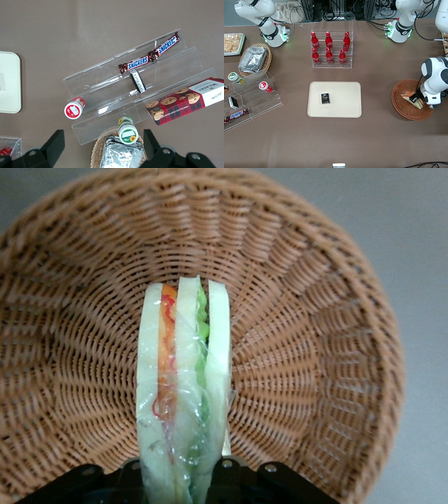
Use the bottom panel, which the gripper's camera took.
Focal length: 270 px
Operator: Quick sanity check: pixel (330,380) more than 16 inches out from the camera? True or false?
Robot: False.
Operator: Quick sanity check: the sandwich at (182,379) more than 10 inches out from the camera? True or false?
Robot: False.
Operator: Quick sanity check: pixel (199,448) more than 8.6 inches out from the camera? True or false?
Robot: False.
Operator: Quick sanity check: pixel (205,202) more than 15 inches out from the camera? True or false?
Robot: False.
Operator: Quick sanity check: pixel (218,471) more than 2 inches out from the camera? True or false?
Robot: True.
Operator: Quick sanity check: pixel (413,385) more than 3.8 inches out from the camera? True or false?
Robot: True.
